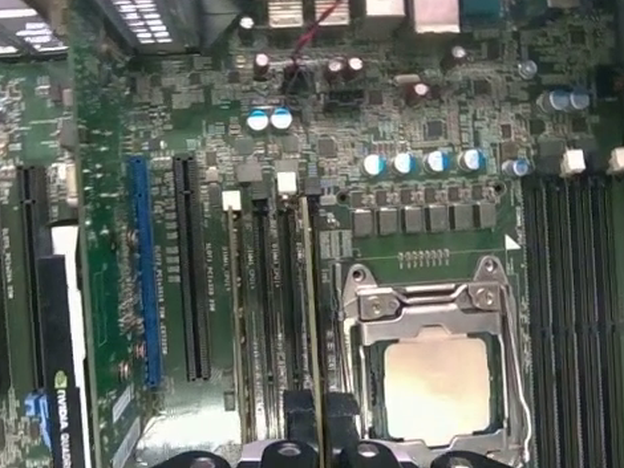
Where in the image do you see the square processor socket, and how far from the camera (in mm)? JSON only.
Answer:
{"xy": [436, 385], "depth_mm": 219}

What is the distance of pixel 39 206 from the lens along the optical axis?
0.655 ft

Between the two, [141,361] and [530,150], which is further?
[530,150]

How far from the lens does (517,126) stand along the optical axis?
0.740 ft

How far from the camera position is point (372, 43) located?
0.711 feet

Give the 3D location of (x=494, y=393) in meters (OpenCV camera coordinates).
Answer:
(0.076, 0.067, 0.227)

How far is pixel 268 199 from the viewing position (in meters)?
0.210

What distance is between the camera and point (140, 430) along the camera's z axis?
187 mm

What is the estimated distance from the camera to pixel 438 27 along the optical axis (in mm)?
191

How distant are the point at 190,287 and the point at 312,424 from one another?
0.304 feet

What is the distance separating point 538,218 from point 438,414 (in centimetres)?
9.1

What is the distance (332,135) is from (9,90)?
0.133 meters

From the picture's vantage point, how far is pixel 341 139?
0.715ft

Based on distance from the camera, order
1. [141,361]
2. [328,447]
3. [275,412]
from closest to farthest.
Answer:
[328,447] < [141,361] < [275,412]

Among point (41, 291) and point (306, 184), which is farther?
point (306, 184)

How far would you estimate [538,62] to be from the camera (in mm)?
226

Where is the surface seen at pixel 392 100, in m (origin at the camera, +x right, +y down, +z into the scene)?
(0.033, -0.056, 0.219)

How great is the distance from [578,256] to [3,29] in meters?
0.239
